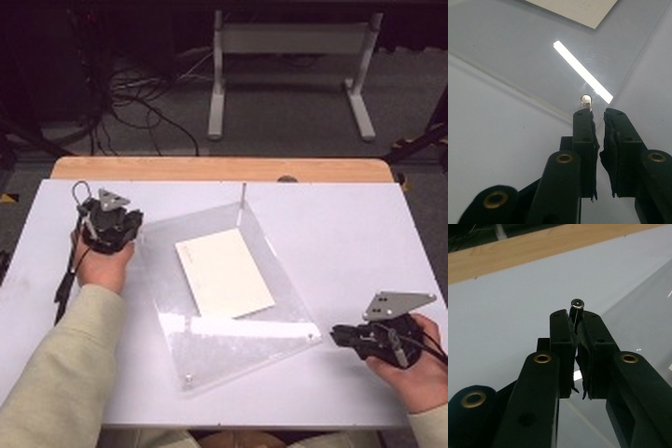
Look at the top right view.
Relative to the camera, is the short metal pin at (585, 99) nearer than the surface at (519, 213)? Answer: no
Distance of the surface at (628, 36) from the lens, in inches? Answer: approx. 7.1 in
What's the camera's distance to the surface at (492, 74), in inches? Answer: approx. 7.2 in
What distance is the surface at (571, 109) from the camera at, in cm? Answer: approx. 15.6 cm
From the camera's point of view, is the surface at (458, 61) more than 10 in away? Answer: no
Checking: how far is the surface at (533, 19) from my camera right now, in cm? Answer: approx. 20.9 cm
